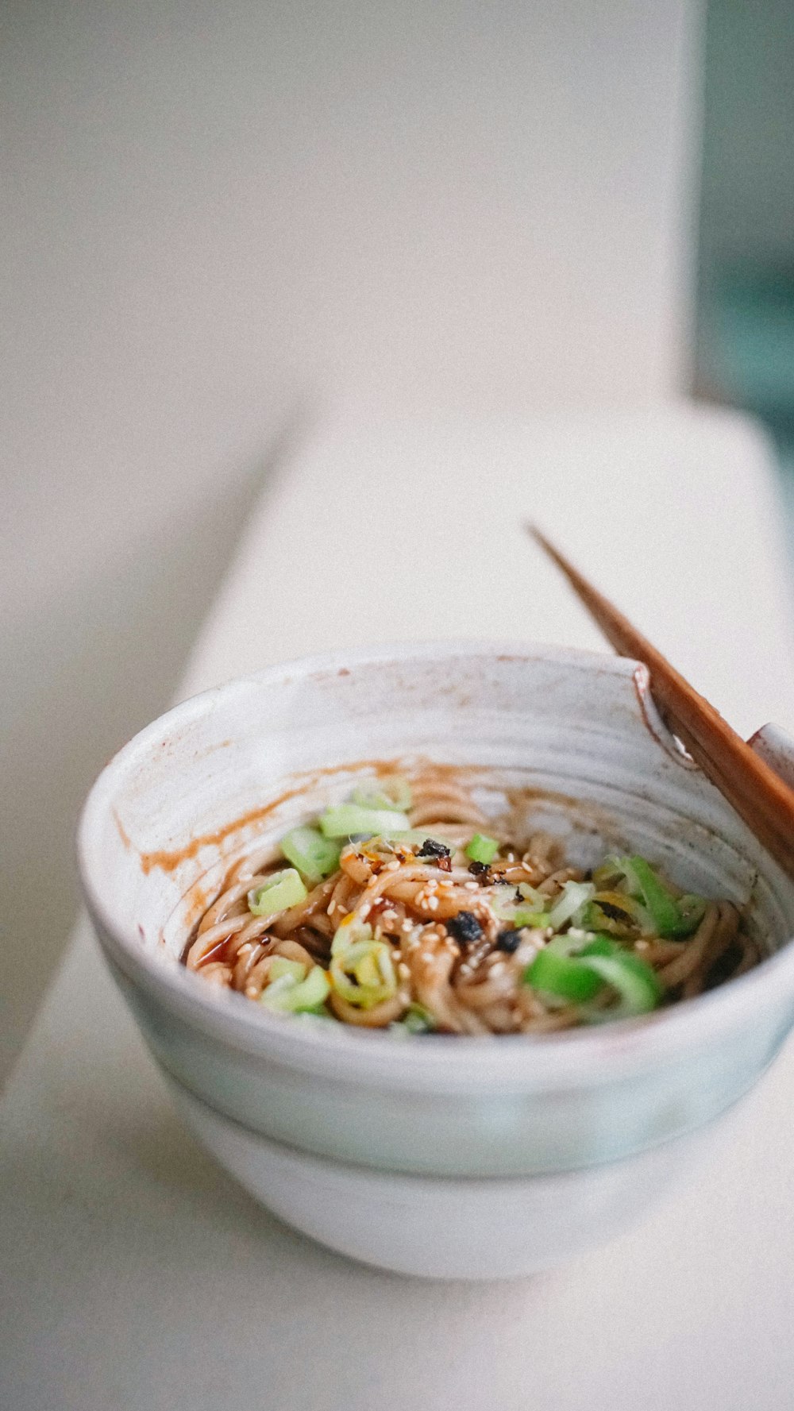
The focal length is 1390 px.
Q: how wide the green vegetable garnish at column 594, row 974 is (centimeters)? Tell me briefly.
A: 1.5 centimetres or so.
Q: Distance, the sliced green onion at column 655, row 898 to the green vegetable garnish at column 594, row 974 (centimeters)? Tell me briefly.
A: Estimated: 4.6 centimetres.
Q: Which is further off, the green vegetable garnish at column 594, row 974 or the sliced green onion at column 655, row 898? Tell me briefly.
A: The sliced green onion, by depth.
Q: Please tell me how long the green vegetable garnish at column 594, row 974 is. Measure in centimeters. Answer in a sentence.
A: It's 2.4 centimetres long.
